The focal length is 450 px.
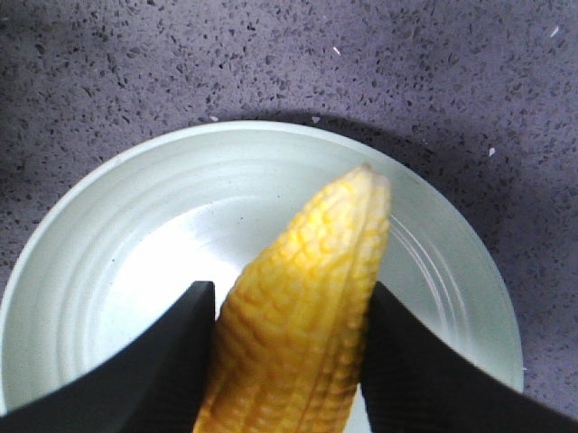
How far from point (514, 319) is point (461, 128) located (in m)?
0.077

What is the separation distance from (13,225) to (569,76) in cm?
24.1

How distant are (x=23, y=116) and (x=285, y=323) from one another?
0.520 feet

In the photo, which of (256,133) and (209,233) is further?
(209,233)

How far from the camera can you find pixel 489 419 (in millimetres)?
62

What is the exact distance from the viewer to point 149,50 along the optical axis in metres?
0.187

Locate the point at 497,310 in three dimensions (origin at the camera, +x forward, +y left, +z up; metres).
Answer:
(0.165, -0.076, -0.040)

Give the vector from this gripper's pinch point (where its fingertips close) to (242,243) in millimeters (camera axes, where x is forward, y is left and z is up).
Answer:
(64, 19, 13)

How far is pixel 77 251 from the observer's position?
179 mm

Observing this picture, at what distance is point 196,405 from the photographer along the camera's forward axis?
9.7 cm

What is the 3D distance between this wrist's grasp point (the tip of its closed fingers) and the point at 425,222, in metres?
0.072

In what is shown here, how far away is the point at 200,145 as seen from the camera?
16.5 cm

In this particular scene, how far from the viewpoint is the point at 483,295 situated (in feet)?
0.544

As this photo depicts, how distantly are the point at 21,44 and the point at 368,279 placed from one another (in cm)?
17.7

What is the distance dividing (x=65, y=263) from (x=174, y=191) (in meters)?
0.052

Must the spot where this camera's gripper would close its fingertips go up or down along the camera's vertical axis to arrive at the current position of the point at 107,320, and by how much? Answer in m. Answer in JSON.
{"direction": "down", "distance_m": 0.020}

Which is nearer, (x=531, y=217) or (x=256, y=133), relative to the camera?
(x=256, y=133)

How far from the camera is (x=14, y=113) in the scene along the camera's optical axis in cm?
19.2

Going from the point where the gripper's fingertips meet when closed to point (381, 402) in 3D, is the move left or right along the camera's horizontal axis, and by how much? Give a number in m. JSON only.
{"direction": "right", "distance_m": 0.019}

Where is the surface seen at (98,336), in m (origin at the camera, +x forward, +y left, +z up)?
(0.192, 0.080, -0.057)

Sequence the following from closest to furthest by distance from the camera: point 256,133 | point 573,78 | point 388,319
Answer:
point 388,319 < point 256,133 < point 573,78

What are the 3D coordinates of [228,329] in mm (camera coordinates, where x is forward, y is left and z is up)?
(105, 14, -30)

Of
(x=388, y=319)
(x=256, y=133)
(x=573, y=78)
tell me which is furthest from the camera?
(x=573, y=78)

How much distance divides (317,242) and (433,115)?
0.357 ft

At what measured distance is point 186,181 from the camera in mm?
175

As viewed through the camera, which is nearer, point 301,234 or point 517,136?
point 301,234

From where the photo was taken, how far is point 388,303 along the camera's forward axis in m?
0.102
